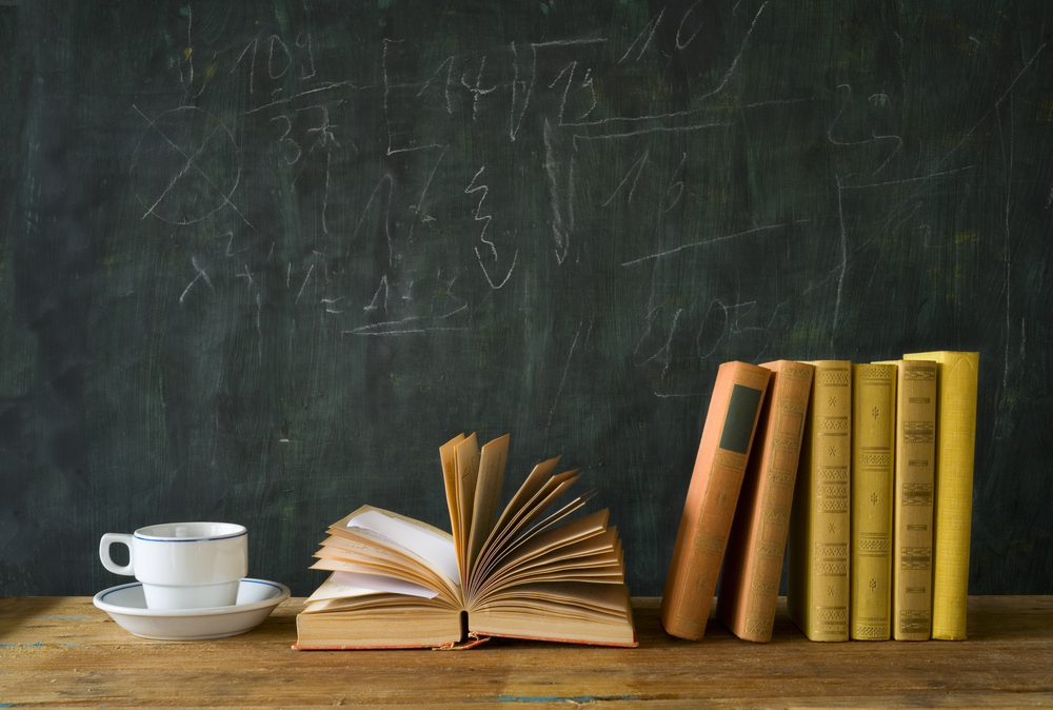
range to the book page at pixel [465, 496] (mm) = 869
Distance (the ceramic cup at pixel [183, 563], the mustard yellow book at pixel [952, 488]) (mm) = 569
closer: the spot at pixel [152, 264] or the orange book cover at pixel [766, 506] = orange book cover at pixel [766, 506]
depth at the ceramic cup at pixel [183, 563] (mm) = 868
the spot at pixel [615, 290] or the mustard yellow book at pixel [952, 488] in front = mustard yellow book at pixel [952, 488]
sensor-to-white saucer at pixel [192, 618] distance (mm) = 868
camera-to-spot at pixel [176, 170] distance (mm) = 1052
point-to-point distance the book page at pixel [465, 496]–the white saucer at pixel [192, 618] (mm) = 219
